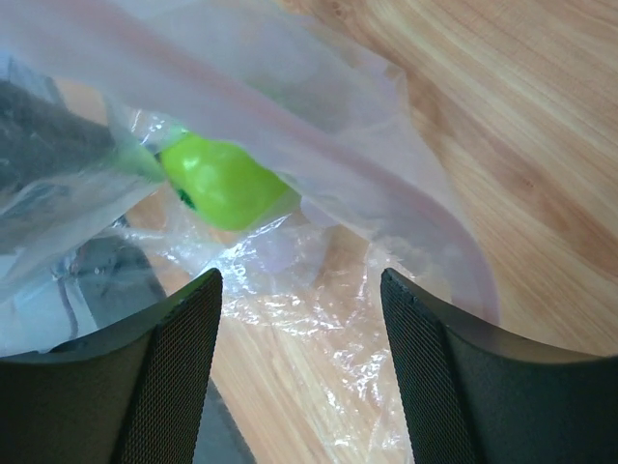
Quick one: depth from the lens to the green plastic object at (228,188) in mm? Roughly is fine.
About 190 mm.
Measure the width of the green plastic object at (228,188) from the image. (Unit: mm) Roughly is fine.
About 58 mm.
